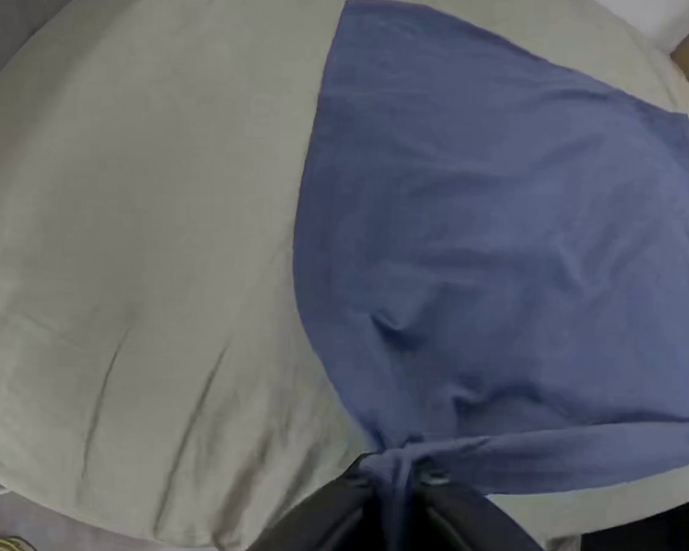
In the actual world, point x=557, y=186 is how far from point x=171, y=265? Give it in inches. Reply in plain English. Just about 11.0 in.
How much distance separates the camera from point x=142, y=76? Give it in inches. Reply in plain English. About 9.6 in from the camera.
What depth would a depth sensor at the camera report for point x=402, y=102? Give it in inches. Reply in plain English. Roughly 9.8 in from the viewpoint.
